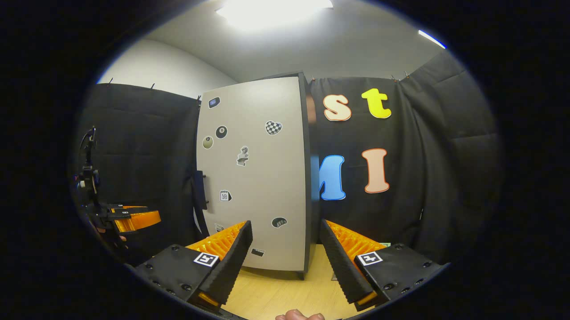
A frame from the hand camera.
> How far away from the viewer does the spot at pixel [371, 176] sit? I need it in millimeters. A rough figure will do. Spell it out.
seven hundred forty-three millimetres
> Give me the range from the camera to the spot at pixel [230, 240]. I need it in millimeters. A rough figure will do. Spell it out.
one hundred one millimetres
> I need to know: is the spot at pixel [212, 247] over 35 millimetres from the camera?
yes
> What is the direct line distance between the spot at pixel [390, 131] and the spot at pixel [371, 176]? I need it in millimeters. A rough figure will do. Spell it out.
three hundred sixty-two millimetres
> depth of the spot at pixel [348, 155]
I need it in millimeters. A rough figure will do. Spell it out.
seven hundred ninety-seven millimetres
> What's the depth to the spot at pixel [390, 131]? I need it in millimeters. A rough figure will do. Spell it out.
seven hundred twenty millimetres
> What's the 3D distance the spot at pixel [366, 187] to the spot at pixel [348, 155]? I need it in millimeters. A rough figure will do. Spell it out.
two hundred forty-six millimetres
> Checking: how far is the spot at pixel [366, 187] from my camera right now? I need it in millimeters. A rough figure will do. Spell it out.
seven hundred forty-six millimetres
